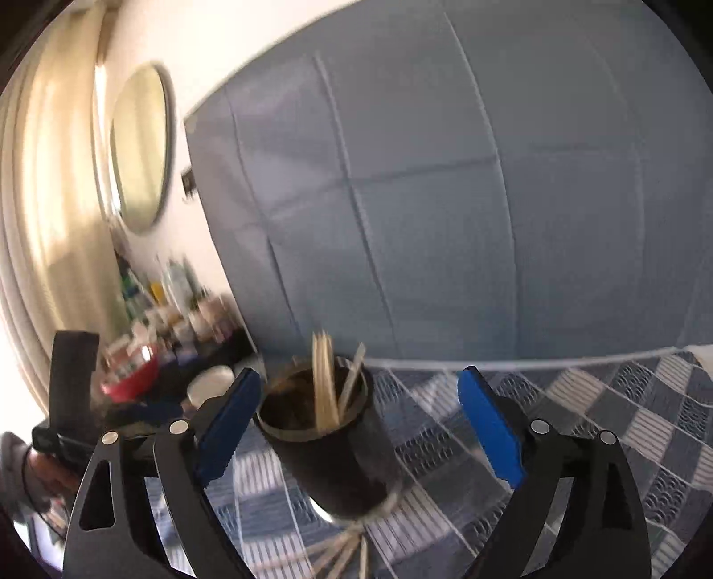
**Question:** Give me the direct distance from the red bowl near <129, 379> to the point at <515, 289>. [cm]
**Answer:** approximately 70.3cm

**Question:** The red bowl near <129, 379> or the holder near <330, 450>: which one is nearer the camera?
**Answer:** the holder

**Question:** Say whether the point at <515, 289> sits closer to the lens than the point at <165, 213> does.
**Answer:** yes

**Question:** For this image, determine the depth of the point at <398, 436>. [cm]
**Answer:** approximately 33.8cm

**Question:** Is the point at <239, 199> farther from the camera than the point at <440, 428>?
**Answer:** yes

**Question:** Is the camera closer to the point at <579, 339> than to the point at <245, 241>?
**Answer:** yes

